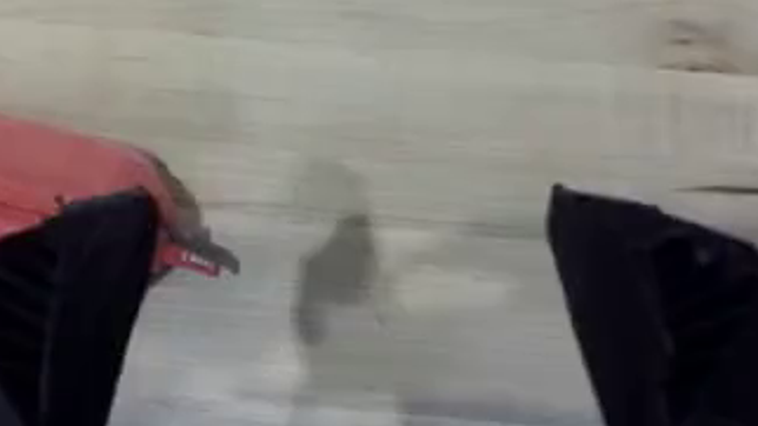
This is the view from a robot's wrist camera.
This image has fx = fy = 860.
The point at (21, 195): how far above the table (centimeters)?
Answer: 8.6cm.
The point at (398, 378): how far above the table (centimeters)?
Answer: 0.0cm.
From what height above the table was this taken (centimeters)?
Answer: 43.1cm.
